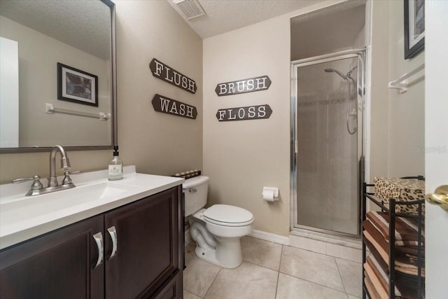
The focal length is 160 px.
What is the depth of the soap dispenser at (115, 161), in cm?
99.2
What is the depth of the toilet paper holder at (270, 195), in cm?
167.8
